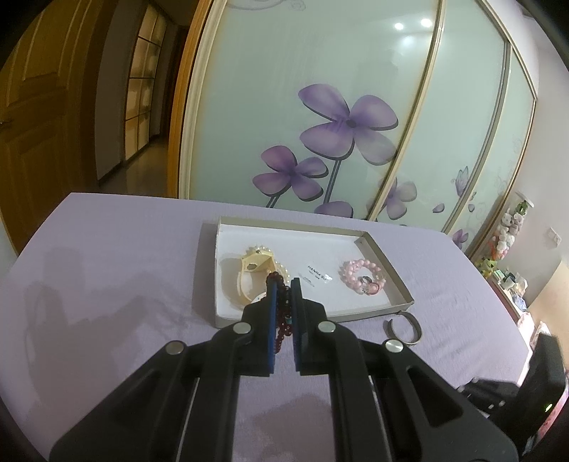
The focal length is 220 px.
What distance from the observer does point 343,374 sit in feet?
0.172

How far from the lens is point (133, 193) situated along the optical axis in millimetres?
1698

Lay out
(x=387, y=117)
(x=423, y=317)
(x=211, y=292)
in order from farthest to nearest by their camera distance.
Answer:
(x=387, y=117) > (x=423, y=317) > (x=211, y=292)

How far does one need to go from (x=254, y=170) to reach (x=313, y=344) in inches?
28.45

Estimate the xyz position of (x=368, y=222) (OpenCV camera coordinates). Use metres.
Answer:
(0.216, -0.024, 0.532)

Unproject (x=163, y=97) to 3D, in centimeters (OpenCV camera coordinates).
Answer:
(-190.5, -212.4, 259.1)

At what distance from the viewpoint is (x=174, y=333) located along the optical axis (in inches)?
7.71

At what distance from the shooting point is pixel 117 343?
0.516 ft

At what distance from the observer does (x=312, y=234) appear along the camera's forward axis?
40.3 centimetres

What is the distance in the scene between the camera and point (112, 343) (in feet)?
0.507

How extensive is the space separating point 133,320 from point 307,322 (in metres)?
0.214

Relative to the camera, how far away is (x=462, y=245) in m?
1.432

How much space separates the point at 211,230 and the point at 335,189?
62.3cm

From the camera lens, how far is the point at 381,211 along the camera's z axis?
1021 mm

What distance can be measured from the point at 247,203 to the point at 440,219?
1258 millimetres

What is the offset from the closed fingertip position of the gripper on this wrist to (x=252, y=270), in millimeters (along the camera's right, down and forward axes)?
(-43, 19, 165)

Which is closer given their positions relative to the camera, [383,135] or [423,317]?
[423,317]

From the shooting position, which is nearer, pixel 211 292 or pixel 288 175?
pixel 211 292

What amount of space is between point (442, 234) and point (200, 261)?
79.3 cm

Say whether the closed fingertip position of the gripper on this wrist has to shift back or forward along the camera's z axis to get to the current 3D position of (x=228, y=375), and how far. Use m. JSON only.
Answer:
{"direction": "back", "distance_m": 0.077}

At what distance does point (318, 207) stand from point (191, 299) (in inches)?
28.60

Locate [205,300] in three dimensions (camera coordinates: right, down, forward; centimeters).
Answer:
(-9.5, 8.3, 24.4)

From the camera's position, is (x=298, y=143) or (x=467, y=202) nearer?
(x=298, y=143)

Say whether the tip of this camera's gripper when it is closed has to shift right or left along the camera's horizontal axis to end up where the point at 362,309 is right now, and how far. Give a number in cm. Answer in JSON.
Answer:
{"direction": "right", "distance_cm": 11.5}

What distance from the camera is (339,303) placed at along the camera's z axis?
292mm

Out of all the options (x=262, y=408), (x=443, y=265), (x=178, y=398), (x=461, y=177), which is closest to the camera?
(x=178, y=398)

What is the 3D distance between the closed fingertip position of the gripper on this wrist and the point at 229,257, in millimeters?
197
